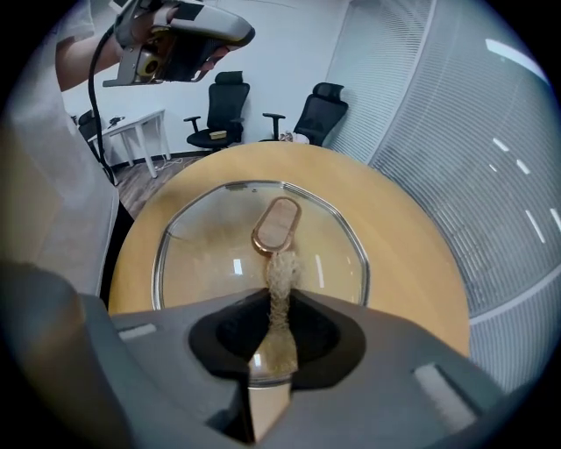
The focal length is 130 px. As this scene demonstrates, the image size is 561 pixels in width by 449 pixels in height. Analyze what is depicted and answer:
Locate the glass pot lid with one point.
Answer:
(206, 264)

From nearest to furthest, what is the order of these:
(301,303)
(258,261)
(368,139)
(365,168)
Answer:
(301,303) → (258,261) → (365,168) → (368,139)

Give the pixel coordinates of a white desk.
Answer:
(141, 124)

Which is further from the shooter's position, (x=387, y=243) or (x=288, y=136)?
(x=288, y=136)

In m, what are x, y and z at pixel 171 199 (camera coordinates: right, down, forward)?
(-0.200, -0.045, 0.198)

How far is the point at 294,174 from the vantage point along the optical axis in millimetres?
324

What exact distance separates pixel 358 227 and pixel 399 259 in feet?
0.38

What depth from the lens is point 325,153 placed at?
504 millimetres

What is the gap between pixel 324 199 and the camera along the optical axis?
0.929 feet

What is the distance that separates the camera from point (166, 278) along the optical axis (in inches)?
4.84

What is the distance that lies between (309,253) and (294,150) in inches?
15.90

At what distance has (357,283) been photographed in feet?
0.55

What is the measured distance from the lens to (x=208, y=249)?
0.16m

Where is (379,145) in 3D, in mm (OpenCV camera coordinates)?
(640, -521, 677)

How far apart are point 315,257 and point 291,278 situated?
95mm

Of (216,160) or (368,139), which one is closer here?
(216,160)

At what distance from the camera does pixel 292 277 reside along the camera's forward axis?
100mm

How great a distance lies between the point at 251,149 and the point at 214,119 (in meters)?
1.55

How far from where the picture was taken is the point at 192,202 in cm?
19.3
